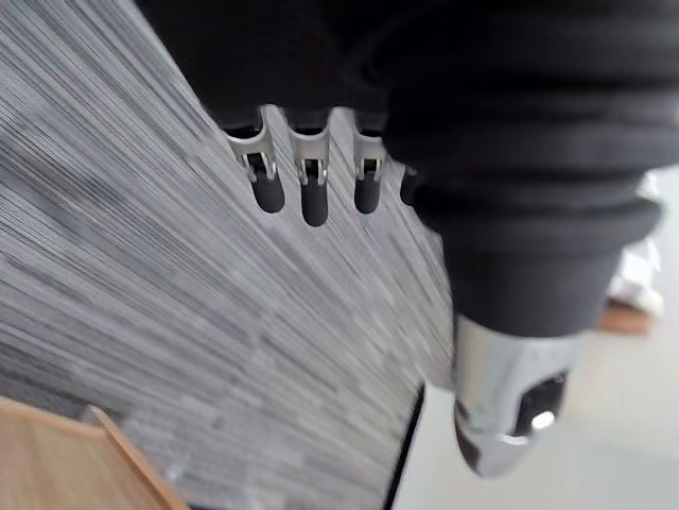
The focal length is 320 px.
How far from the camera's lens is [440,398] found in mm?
1411

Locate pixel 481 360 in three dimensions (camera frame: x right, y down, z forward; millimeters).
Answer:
(45, 32, 111)

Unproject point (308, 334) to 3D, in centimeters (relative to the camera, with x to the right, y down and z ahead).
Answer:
(-12.0, 19.0, 91.7)

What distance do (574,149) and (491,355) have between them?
0.072 m

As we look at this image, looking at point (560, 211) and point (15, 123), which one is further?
point (15, 123)

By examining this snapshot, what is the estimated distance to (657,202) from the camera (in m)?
0.071

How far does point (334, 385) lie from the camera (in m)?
0.995

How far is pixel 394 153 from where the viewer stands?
72 mm

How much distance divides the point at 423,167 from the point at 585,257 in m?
0.039

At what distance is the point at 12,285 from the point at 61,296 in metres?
0.062

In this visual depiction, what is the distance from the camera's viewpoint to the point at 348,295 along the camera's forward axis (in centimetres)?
102.7

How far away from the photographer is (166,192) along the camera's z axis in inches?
24.64

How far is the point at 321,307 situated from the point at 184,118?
0.573m

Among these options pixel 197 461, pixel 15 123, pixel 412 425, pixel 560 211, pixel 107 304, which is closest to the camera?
pixel 560 211

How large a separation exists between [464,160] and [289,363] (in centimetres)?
88.4

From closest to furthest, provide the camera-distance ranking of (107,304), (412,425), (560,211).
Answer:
(560,211)
(107,304)
(412,425)

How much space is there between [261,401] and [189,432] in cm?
17.4

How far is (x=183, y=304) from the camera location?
67.5cm

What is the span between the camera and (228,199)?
2.386ft

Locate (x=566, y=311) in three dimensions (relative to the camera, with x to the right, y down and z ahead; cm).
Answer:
(5.9, 1.2, 8.8)

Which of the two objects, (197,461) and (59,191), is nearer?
(59,191)

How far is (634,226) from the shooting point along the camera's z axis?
6.5 cm

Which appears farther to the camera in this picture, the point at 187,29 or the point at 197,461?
the point at 197,461
